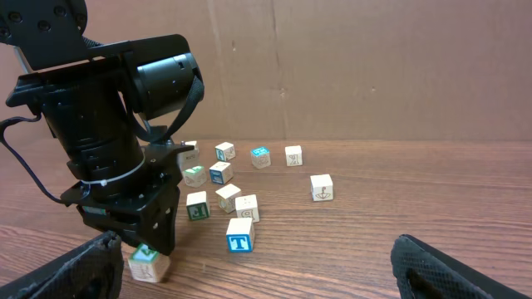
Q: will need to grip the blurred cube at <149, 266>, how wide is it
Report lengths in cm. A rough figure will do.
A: 4 cm
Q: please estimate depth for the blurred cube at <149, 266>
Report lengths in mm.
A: 285 mm
